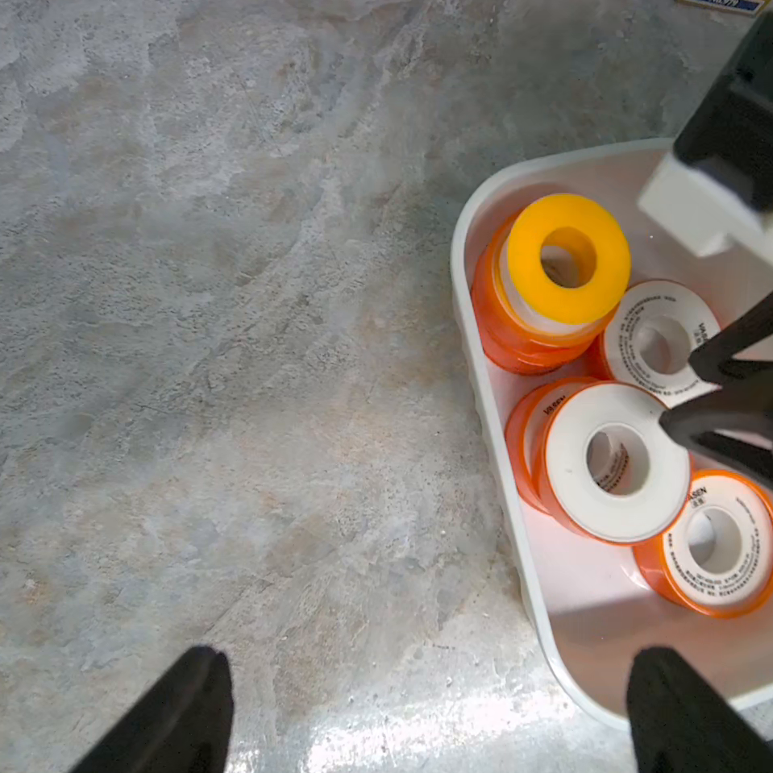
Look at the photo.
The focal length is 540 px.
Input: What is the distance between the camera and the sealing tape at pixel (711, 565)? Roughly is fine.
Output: 29 cm
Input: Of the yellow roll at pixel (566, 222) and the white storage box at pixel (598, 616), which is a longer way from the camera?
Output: The white storage box
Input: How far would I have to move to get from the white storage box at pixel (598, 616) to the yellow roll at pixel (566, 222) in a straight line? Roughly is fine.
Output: 19 cm
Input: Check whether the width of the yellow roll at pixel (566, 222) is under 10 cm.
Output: Yes
